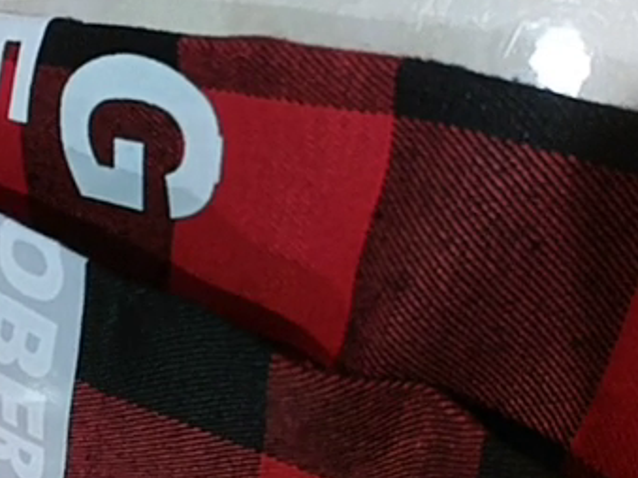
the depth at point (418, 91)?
About 8.4 cm from the camera.
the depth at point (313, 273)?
About 9.6 cm from the camera.
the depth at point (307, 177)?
About 9.4 cm from the camera.
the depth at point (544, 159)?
About 7.7 cm from the camera.
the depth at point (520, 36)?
About 8.6 cm from the camera.
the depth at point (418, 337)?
About 8.8 cm from the camera.
